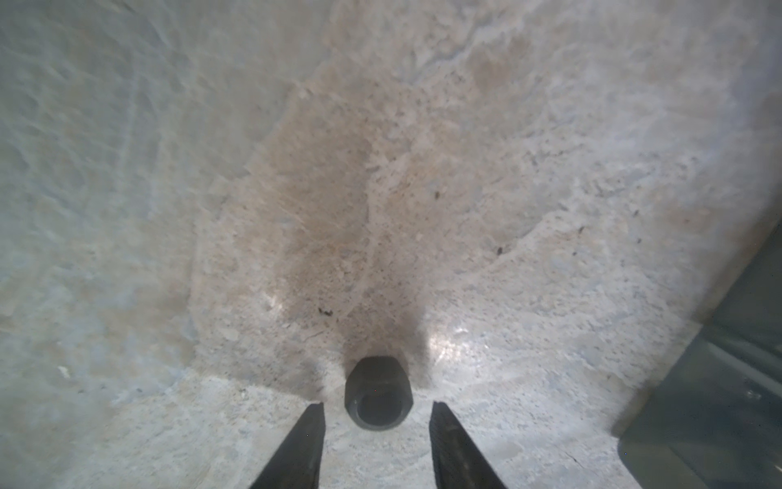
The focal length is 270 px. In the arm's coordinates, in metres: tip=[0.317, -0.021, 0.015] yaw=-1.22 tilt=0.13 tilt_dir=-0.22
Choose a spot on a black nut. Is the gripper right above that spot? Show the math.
Black nut: at (378, 394)
Going straight down, the gripper lands at: (376, 418)
Gap right in the picture ~ 0.000 m
Gap up in the picture ~ 0.013 m
Picture right, in the arm's axes = (cos(yaw), sin(yaw)) = (cos(-1.22), sin(-1.22)) = (0.344, -0.939)
Picture up, in the arm's axes = (-sin(yaw), cos(yaw)) = (0.939, 0.344)
Move = gap right * picture right + gap up * picture up = 0.000 * (0.344, -0.939) + 0.013 * (0.939, 0.344) = (0.012, 0.004) m
Goal = tip + move = (0.317, -0.021) + (0.012, 0.004) = (0.329, -0.017) m
Length of the move = sqrt(0.012**2 + 0.004**2) = 0.013 m
Lined up (within 0.02 m)? 0.013 < 0.02, so yes
